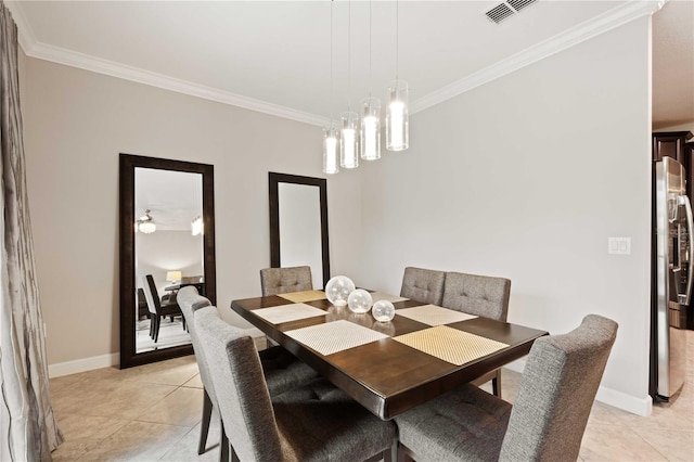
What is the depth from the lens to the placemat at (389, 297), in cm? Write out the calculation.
Edges: (372, 296), (408, 298)
Actual size across the view ≈ 25.2 cm
Size in the image = √((408 − 372)² + (298 − 296)²) = 36 px
Focal length ≈ 310 px
Depth = focal length × actual size ÷ size in the image = 310 × 25.2 ÷ 36 = 217.0 cm
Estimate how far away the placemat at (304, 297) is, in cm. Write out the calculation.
Edges: (279, 296), (324, 292)
Actual size across the view ≈ 33.5 cm
Size in the image = √((324 − 279)² + (296 − 292)²) = 45 px
Depth = focal length × actual size ÷ size in the image = 310 × 33.5 ÷ 45 = 230.8 cm
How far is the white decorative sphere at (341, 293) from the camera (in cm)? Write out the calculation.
Edges: (340, 275), (340, 307)
Actual size across the view ≈ 19.9 cm
Size in the image = 307 − 275 = 32 px
Depth = focal length × actual size ÷ size in the image = 310 × 19.9 ÷ 32 = 192.8 cm
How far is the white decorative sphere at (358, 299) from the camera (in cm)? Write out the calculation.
Edges: (347, 301), (373, 301)
Actual size across the view ≈ 15.0 cm
Size in the image = 373 − 347 = 26 px
Depth = focal length × actual size ÷ size in the image = 310 × 15.0 ÷ 26 = 178.8 cm
